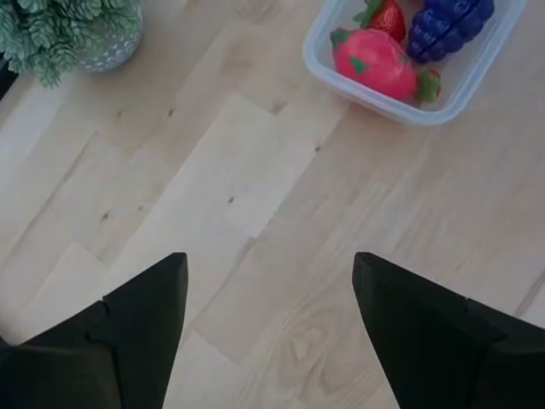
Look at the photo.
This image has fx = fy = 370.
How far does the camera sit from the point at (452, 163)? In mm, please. 304 millimeters.
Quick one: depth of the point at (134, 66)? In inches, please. 13.5 inches.
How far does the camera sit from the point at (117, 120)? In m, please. 0.336 meters.
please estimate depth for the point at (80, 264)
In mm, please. 318 millimeters.
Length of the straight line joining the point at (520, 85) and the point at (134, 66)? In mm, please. 333 millimeters.
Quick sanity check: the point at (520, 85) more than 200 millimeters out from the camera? Yep.
